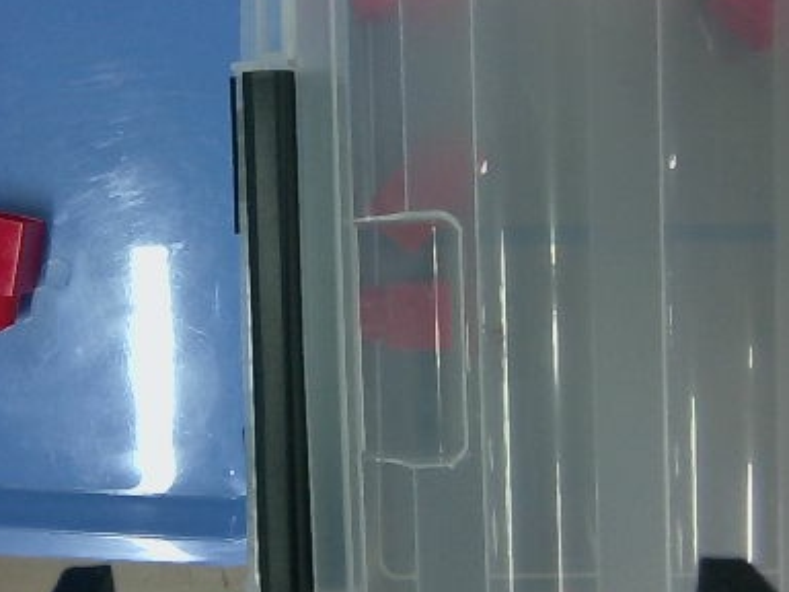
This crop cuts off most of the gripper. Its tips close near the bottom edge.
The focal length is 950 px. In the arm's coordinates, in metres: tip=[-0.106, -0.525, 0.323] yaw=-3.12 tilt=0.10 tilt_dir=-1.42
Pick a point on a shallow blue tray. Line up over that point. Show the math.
Shallow blue tray: at (7, 40)
Spot straight below the gripper: (364, 342)
Offset right in the image ≈ -0.178 m
Offset up in the image ≈ 0.157 m
Image right, in the arm's axes = (cos(yaw), sin(yaw)) = (cos(-3.12), sin(-3.12)) = (-1.000, -0.022)
Image up, in the arm's axes = (-sin(yaw), cos(yaw)) = (0.022, -1.000)
Move = offset right × image right + offset up × image up = -0.178 × (-1.000, -0.022) + 0.157 × (0.022, -1.000) = (0.181, -0.153) m
Goal = tip + move = (-0.106, -0.525) + (0.181, -0.153) = (0.075, -0.678) m
Distance to move = √(0.181² + (-0.153)²) = 0.237 m
Lined up before the move (within 0.02 m)? 0.237 ≥ 0.02, so no
